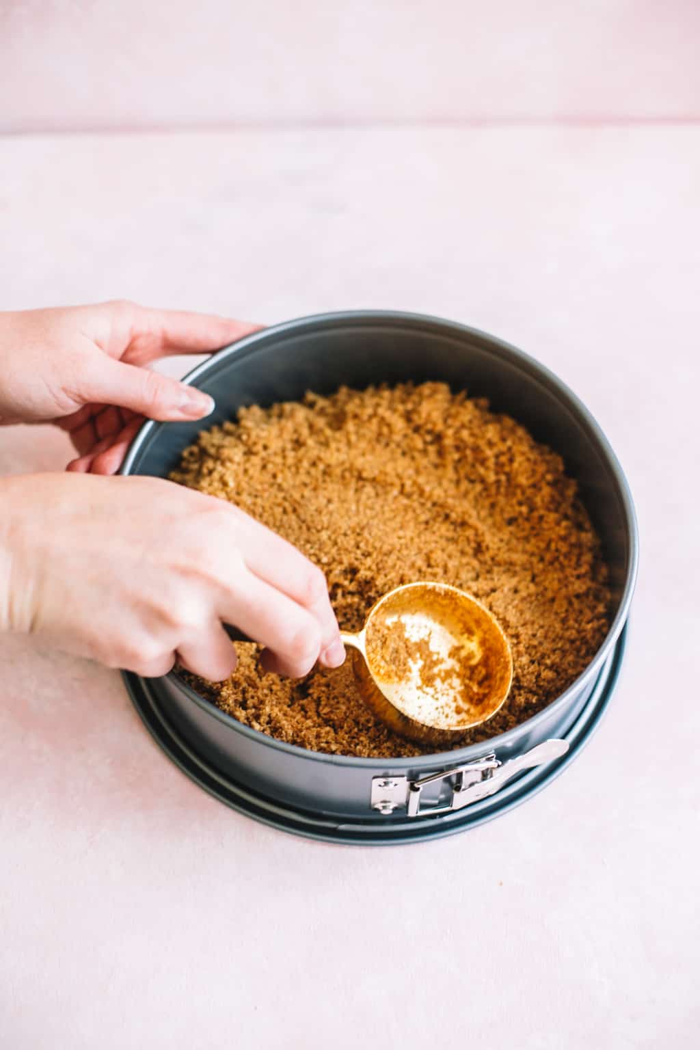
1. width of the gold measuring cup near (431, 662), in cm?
6.6 centimeters
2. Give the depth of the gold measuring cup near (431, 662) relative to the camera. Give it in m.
0.525 meters
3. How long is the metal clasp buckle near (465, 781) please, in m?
0.079 meters
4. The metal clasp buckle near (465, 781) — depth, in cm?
47.5 centimeters
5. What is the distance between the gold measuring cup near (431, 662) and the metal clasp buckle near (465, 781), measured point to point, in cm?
6.5 centimeters
